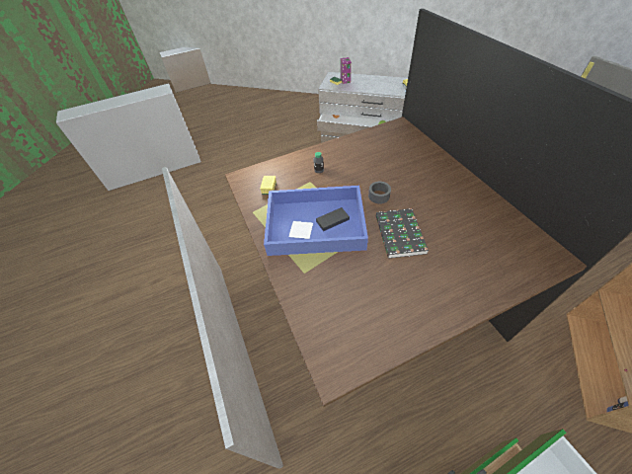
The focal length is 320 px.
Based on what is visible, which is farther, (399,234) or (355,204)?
(355,204)

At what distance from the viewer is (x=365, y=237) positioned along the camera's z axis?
1.21 meters

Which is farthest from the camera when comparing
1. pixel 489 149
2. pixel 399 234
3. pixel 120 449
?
pixel 120 449

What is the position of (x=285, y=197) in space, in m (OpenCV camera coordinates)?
(-0.136, -0.176, 1.424)

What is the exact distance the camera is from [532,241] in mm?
1244

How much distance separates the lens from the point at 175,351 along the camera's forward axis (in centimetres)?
180.3

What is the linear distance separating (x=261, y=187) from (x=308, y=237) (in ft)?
1.20

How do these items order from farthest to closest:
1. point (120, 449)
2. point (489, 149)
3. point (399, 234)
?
1. point (120, 449)
2. point (489, 149)
3. point (399, 234)

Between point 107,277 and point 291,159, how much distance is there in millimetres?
1542

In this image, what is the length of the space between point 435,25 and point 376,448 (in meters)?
1.93

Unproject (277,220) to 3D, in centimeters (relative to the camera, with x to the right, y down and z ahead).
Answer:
(-16.7, -7.2, 138.8)

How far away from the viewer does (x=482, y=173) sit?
4.777 ft

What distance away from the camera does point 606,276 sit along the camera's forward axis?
193.8cm

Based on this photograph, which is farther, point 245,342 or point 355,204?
point 245,342

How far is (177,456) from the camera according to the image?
148.5 centimetres

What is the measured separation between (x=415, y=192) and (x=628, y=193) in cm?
70.1

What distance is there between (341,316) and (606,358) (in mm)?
1556

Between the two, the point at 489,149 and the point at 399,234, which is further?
the point at 489,149

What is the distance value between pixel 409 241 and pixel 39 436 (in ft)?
6.63

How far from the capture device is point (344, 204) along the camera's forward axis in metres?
1.42

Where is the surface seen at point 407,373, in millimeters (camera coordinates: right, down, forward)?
(478, 715, 1654)

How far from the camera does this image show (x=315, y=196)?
4.658 feet

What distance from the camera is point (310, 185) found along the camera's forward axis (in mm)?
1525
